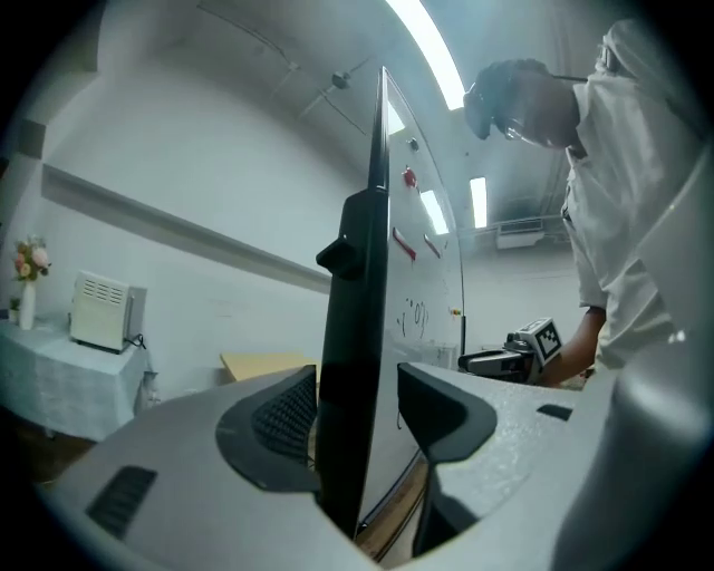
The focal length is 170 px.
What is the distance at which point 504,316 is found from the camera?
2.99 meters

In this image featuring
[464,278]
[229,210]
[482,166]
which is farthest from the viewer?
[464,278]

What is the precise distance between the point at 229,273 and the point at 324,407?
129.2 centimetres

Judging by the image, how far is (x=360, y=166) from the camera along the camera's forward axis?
7.030 ft

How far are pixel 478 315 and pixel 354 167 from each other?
12.722 feet

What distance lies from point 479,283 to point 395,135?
169.93 inches

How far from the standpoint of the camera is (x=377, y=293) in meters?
0.10

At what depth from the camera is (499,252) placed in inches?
131.37

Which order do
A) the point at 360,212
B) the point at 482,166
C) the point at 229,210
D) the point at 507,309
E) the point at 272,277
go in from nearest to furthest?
the point at 360,212
the point at 229,210
the point at 272,277
the point at 482,166
the point at 507,309

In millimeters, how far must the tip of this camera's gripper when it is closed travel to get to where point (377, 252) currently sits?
75

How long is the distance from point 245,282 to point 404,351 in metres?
1.30

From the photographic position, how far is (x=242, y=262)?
1093mm

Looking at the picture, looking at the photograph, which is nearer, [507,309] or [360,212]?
[360,212]

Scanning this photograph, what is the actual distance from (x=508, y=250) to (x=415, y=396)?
4763mm

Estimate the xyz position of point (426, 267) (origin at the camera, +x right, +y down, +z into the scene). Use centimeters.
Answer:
(10.8, -2.7, 26.1)

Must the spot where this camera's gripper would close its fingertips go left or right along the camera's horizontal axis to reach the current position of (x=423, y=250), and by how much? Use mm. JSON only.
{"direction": "right", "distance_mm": 91}

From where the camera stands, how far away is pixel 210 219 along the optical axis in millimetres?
876

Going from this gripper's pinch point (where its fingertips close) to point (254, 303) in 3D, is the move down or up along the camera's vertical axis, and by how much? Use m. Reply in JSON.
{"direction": "down", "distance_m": 0.097}

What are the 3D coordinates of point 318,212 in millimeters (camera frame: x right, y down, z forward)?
(-424, -739, 1635)

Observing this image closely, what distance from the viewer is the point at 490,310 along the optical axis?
3.22m

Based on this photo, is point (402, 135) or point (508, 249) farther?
point (508, 249)

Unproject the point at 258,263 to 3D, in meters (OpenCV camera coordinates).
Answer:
(-0.783, -0.157, 1.184)

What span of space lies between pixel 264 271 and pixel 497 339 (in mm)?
4324

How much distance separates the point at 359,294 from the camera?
0.09 meters

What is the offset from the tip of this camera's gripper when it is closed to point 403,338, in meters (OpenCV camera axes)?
(0.036, 0.002, 0.054)

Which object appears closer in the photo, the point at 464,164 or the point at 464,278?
the point at 464,164

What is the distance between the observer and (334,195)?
5.982 feet
